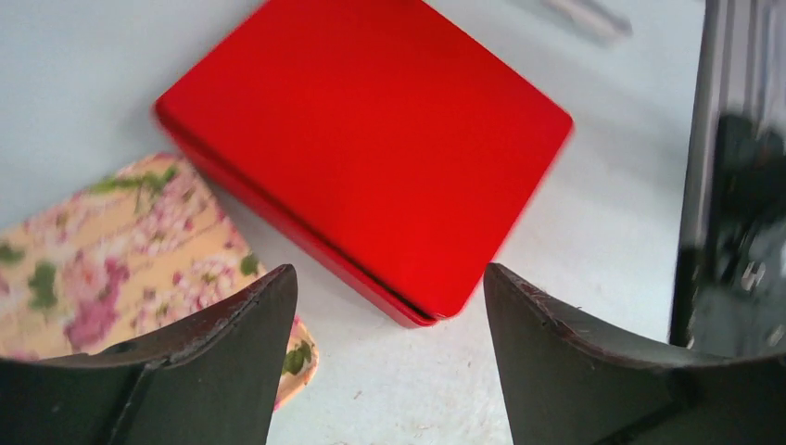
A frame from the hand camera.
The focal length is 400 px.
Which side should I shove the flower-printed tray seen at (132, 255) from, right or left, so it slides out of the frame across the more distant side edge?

left

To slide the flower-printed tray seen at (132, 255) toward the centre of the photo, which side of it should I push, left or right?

left

